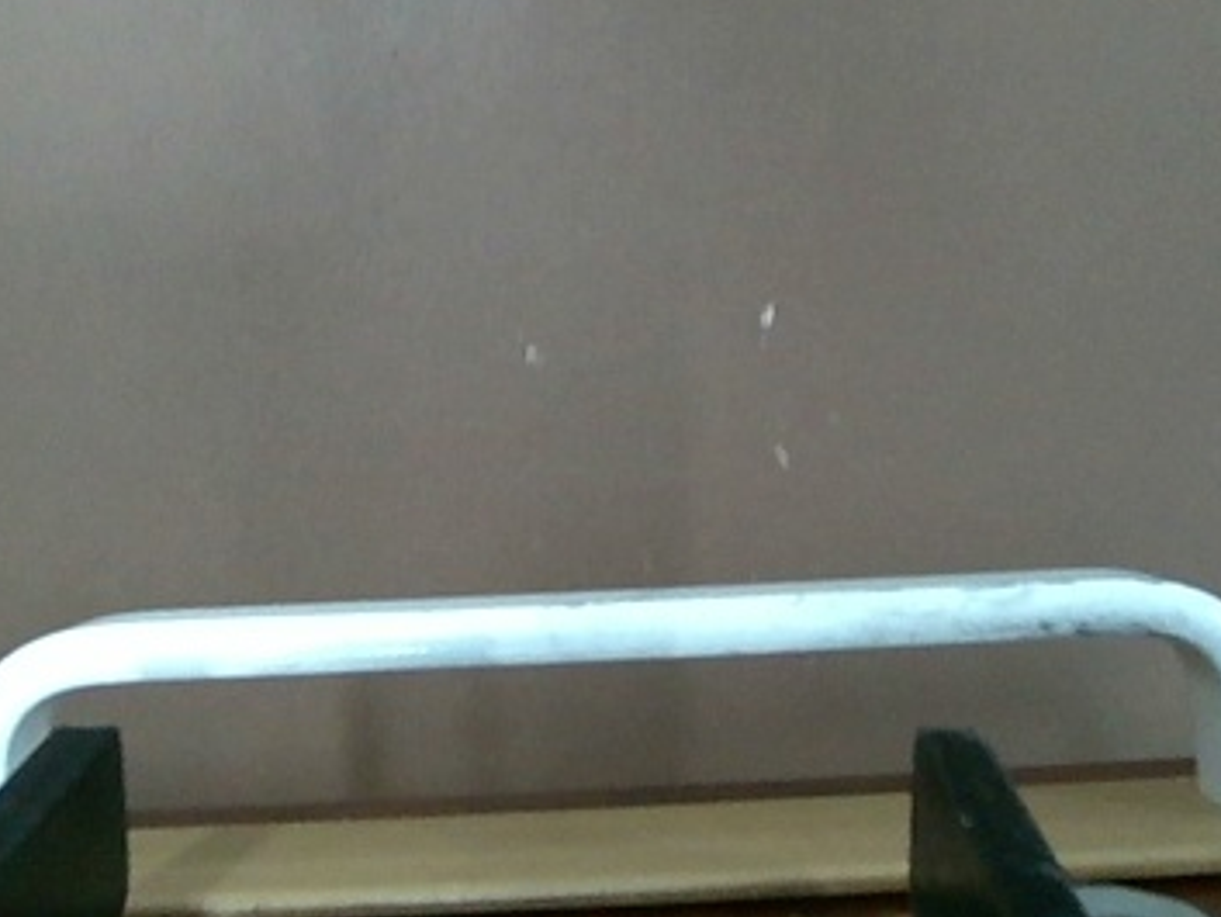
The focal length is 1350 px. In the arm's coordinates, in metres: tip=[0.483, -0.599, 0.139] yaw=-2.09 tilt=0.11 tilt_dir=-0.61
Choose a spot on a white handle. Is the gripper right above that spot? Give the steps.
White handle: at (479, 631)
Where the gripper would land: (554, 581)
Offset right in the picture ≈ -0.007 m
Offset up in the picture ≈ 0.016 m (measured in the arm's xy plane; from this camera angle, the point appears below the landing spot)
Picture right, in the arm's axes = (cos(yaw), sin(yaw)) = (cos(-2.09), sin(-2.09)) = (-0.496, -0.868)
Picture up, in the arm's axes = (-sin(yaw), cos(yaw)) = (0.868, -0.496)
Move = offset right × picture right + offset up × picture up = -0.007 × (-0.496, -0.868) + 0.016 × (0.868, -0.496) = (0.017, -0.002) m
Goal = tip + move = (0.483, -0.599) + (0.017, -0.002) = (0.500, -0.601) m
Distance to move = √(0.017² + (-0.002)²) = 0.017 m
Lined up (within 0.02 m)? 0.017 < 0.02, so yes
